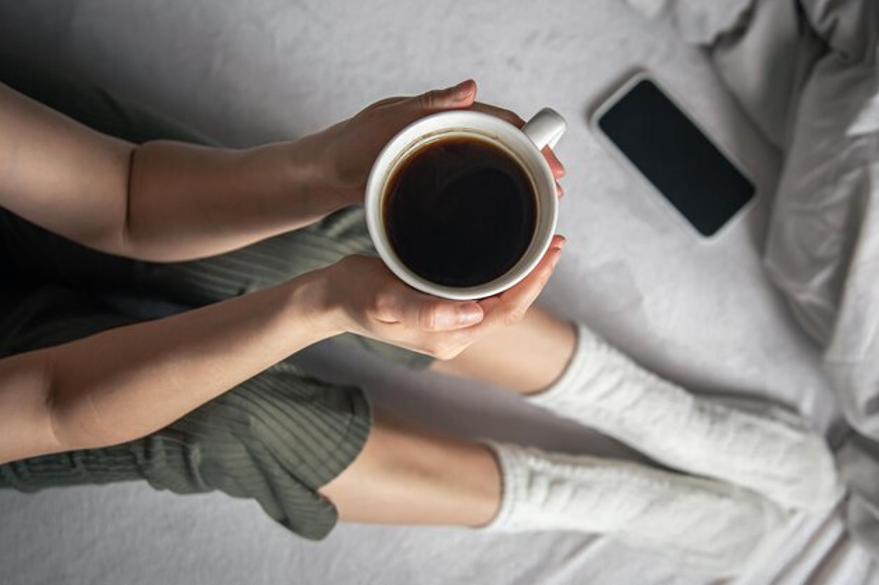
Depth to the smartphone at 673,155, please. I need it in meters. Somewhere near 0.914 meters.
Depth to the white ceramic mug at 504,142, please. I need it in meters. Somewhere near 0.604 meters.
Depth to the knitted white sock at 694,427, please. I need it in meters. Somewhere near 0.880 meters.
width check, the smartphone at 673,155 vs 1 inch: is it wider yes
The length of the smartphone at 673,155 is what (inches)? 5.5 inches, roughly.
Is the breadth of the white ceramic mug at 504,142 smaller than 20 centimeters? yes
